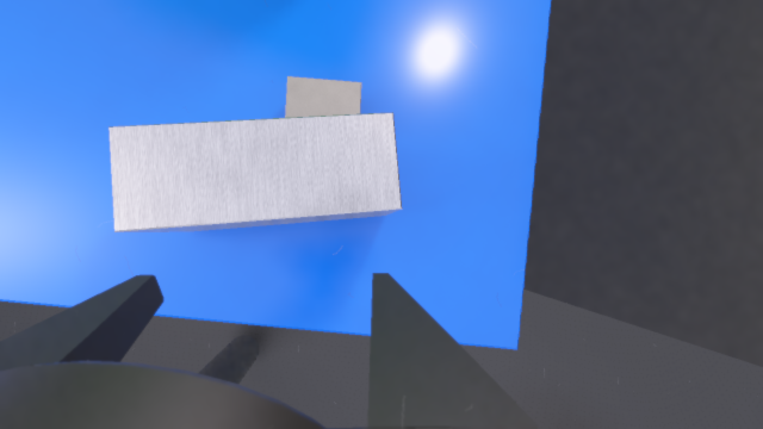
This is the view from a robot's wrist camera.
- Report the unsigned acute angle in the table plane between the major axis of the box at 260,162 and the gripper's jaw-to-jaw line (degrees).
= 4
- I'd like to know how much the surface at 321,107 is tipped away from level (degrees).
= 0
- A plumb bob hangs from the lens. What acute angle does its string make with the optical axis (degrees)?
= 7
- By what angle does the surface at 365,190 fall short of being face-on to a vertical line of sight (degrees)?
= 0
